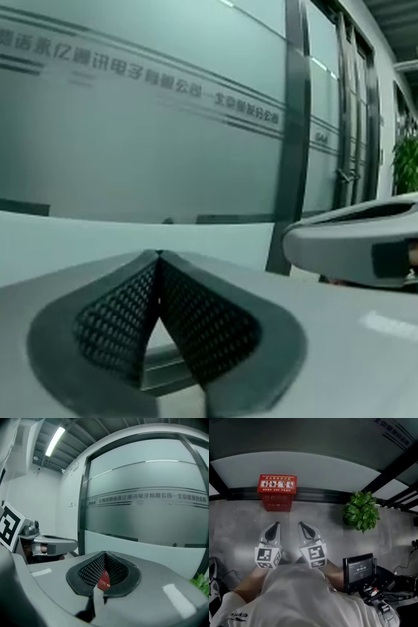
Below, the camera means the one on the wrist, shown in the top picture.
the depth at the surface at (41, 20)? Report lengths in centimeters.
around 42.5 cm

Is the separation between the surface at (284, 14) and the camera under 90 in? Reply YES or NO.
YES

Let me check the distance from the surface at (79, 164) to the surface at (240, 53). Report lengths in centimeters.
around 87.8 cm

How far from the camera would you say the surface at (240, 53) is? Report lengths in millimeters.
around 936 mm

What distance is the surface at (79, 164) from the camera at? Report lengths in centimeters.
around 64.9 cm

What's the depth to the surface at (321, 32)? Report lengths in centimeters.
around 137.4 cm

